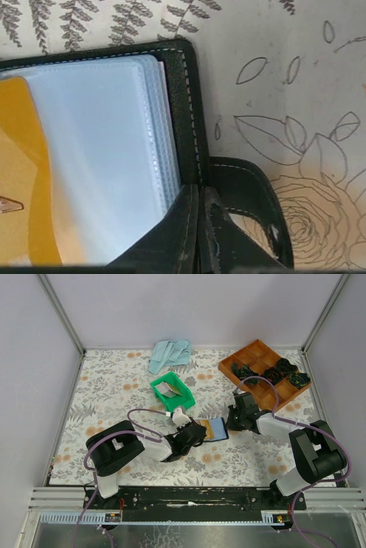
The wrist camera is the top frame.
Q1. Which lies at a shorter distance from the camera: the point at (337, 29) or the point at (28, 104)?
A1. The point at (337, 29)

Q2. Estimate depth: the holder located at (168, 129).
A2. 14.6 cm

Q3. What's the z-distance of the point at (78, 241) from the camera?
A3. 17.6 cm

Q4. Let me know the depth of the point at (82, 13).
A4. 15.3 cm

Q5. From this vantage point, how far off is the point at (119, 162)?
A5. 15.5 cm

Q6. Please report the distance between the lens and the point at (123, 236).
A6. 16.5 cm

Q7. What's the distance from my viewpoint to the point at (118, 164)?
A7. 15.5 cm

